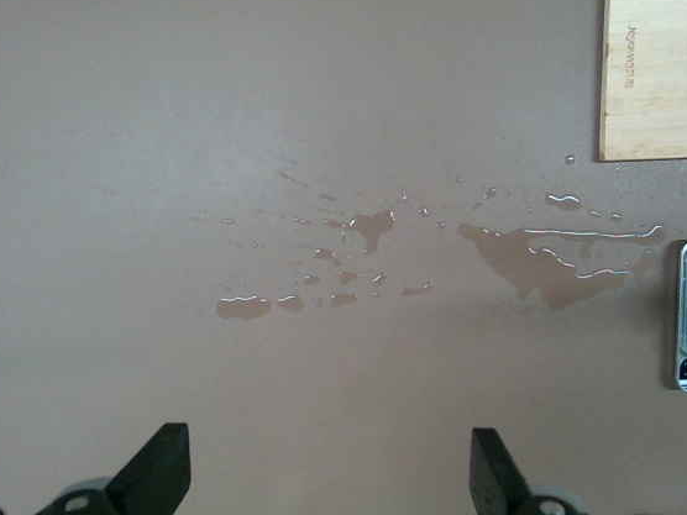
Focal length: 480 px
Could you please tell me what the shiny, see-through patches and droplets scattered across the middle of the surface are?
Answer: Spilled liquid
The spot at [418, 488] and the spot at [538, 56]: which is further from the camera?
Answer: the spot at [418, 488]
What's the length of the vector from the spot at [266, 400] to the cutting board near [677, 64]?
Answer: 672 millimeters
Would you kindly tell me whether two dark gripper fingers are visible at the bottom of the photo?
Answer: Yes, two dark gripper fingers are visible at the bottom.
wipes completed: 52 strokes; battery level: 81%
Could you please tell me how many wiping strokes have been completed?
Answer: 52 wiping strokes have been completed.
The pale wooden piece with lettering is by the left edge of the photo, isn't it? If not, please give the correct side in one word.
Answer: Right
